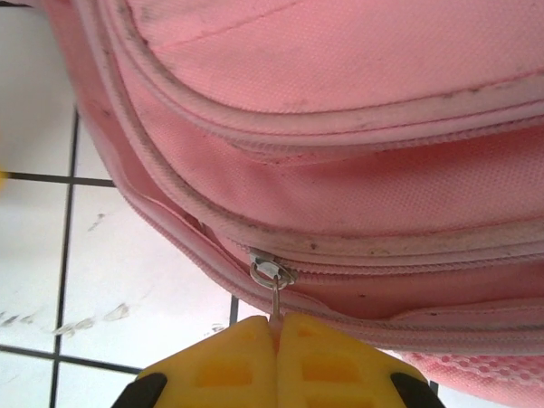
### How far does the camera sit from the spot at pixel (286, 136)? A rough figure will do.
about 8 cm

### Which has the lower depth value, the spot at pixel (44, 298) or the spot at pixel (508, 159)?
the spot at pixel (508, 159)

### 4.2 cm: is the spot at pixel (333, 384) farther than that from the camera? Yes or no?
yes

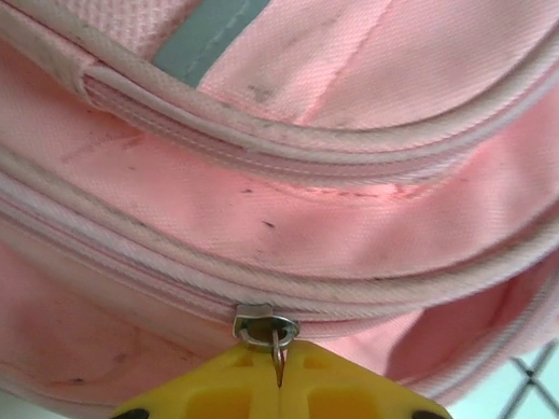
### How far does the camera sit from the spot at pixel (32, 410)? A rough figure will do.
about 15 cm

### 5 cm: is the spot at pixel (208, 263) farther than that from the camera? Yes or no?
yes

